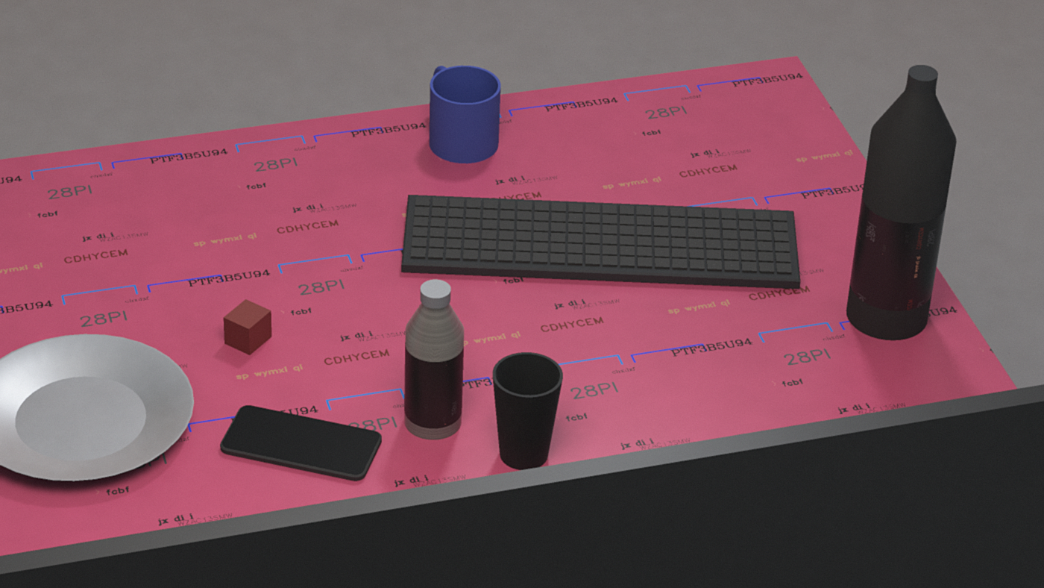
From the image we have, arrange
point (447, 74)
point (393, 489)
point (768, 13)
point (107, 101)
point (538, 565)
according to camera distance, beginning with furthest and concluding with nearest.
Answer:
1. point (768, 13)
2. point (107, 101)
3. point (447, 74)
4. point (393, 489)
5. point (538, 565)

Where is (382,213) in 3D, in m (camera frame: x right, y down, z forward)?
(-0.157, -0.091, 3.066)

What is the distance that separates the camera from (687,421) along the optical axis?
9.188 ft

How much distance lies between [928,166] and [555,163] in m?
0.530

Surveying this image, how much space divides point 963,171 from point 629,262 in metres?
1.934

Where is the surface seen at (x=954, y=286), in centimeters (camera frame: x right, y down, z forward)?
(71.5, -1.3, 452.9)

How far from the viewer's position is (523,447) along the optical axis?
2.708m

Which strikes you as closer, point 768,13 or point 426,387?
point 426,387

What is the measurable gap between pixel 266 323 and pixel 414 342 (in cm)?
23.5

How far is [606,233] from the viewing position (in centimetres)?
302.2

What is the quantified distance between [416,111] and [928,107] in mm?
707

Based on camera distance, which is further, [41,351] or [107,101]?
[107,101]

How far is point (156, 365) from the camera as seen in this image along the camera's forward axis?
2814 mm

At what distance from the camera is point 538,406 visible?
8.763 ft

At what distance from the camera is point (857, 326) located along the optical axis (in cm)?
292.7

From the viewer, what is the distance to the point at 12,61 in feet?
16.267

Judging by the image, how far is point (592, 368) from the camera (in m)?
2.862
